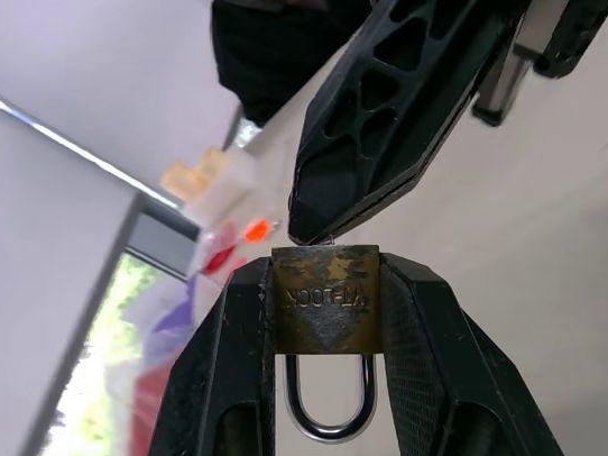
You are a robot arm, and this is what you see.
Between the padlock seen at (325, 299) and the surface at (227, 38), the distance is 32.7 in.
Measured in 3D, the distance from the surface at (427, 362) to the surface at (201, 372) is 1.3 in.
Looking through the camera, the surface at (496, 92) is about 5.2 in away.
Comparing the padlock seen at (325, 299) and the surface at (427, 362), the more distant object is the padlock seen at (325, 299).
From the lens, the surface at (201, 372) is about 2.5 in away.
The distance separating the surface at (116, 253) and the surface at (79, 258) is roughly 3.1 in.
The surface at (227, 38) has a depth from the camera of 32.5 in.
